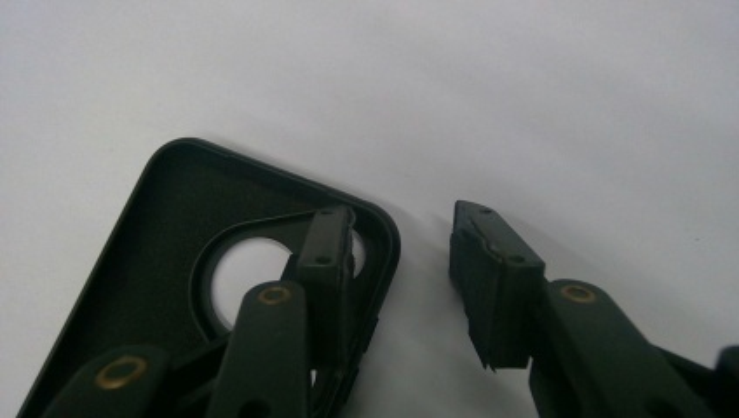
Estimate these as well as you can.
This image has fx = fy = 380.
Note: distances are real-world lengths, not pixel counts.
[request] I'd like to know the distance between the point at (703,65) and the point at (576,180).
[reply] Between the point at (703,65) and the point at (576,180), the distance is 5.6cm.
[request] Camera-to-point at (703,65) range?
[reply] The distance from the camera to the point at (703,65) is 11.8cm.
[request] Say whether the point at (576,180) sits closer to the lens than the point at (473,220) does. (Y/N)
[reply] N
[request] distance camera the point at (412,347)
[reply] The distance from the camera to the point at (412,347) is 10.7cm.
[request] Find the real distance, not the image one, between the point at (340,183) and the point at (384,87).
[reply] In the real scene, the point at (340,183) and the point at (384,87) are separated by 3.5cm, point to point.
[request] Please tell me the depth of the point at (384,87) as seen from the camera.
[reply] The distance between the lens and the point at (384,87) is 12.5cm.
[request] Tell me the distance from the viewpoint to the point at (340,183).
[reply] In this image, the depth of the point at (340,183) is roughly 11.9cm.
[request] What's the distance to the point at (229,93) from the camera position?
[reply] Relative to the camera, the point at (229,93) sits at a depth of 12.8cm.
